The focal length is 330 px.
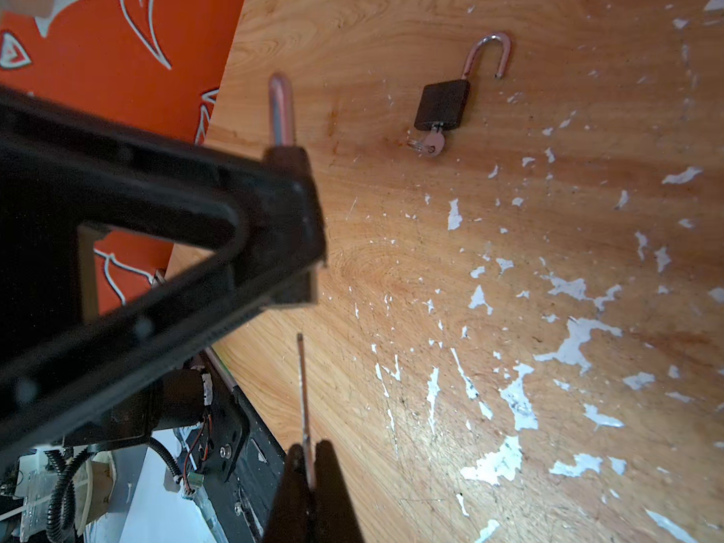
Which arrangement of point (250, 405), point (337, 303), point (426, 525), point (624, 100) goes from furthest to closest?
point (250, 405)
point (337, 303)
point (426, 525)
point (624, 100)

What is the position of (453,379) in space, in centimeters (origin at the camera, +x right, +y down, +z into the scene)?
(5.4, 6.3, 21.7)

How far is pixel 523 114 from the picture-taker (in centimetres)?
21.8

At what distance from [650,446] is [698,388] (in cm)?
2.9

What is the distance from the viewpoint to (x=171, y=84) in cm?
52.1

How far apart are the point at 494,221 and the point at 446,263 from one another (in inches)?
1.45

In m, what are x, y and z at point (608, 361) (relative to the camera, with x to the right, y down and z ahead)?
(0.113, 0.039, 0.175)

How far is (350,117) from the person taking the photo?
0.314m

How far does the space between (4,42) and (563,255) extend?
0.659 m

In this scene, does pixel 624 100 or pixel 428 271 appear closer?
pixel 624 100

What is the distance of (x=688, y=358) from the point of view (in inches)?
6.33

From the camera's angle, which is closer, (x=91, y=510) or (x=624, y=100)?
(x=624, y=100)

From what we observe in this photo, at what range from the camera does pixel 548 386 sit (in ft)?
0.616

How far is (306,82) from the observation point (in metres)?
0.368

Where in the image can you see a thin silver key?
(303,382)

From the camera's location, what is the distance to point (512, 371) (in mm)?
198

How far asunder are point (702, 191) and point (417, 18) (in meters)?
0.223

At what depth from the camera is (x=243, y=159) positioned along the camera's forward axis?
0.176ft
